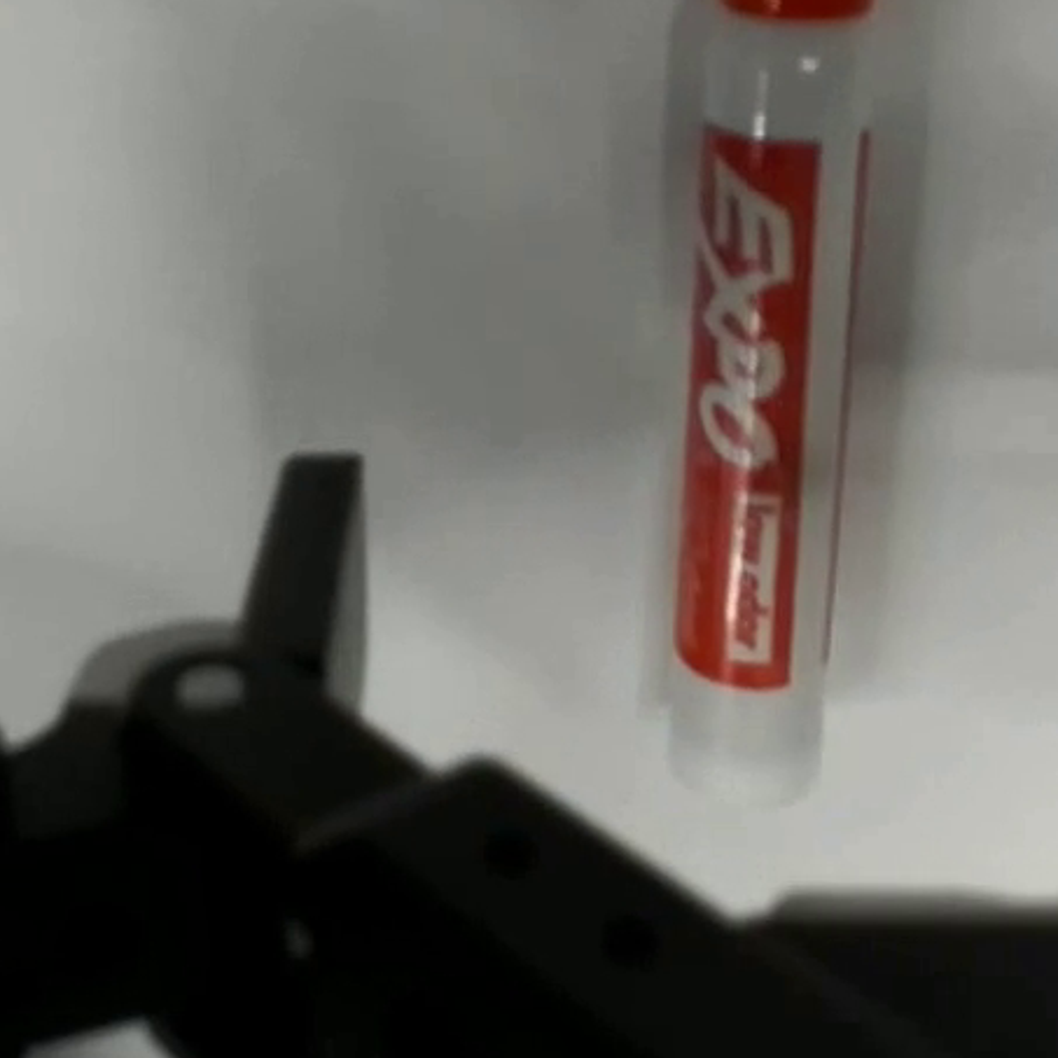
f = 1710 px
How far is the red label located at (760,173) from me, looking through this camera, in millimeters?
Answer: 179
How wide is the red label located at (760,173), so I know how far to open the claw, in millimeters?
Answer: 13
